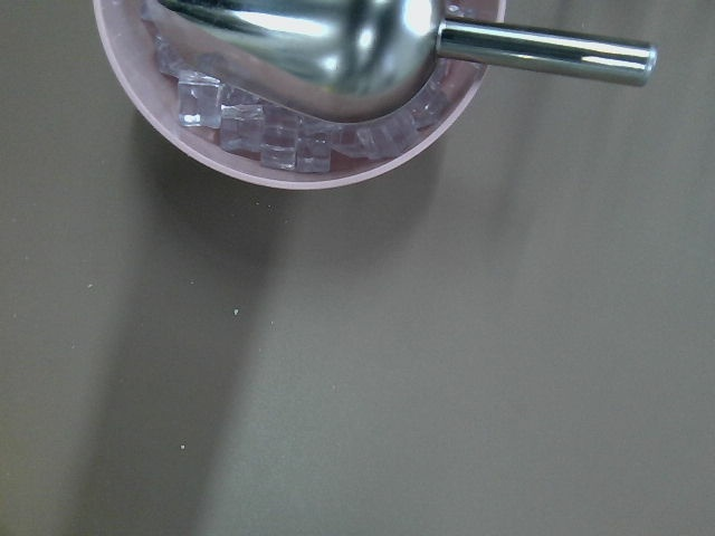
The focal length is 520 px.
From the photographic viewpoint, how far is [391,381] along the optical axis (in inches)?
13.76

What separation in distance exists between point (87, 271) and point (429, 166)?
23.8 centimetres

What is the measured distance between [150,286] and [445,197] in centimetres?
20.5

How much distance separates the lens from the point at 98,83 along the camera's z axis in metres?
0.338

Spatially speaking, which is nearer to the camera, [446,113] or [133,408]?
[446,113]

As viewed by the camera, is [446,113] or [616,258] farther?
[616,258]

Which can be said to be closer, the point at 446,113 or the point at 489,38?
the point at 489,38

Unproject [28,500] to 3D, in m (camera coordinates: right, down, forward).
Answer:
(-0.223, 0.159, 0.347)

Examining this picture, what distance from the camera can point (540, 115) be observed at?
1.132ft

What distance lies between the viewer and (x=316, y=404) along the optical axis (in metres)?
0.349

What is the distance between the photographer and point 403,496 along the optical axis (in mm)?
352

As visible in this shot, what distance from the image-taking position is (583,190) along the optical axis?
0.347m

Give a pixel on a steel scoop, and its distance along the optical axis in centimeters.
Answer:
[325,45], 23.7 centimeters

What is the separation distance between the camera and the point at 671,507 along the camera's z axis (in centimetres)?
35.6

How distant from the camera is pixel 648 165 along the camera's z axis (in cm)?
34.7

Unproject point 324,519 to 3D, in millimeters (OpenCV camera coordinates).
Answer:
(-23, 173, 352)

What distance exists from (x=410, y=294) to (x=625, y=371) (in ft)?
0.512

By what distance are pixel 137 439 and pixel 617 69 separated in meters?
0.352
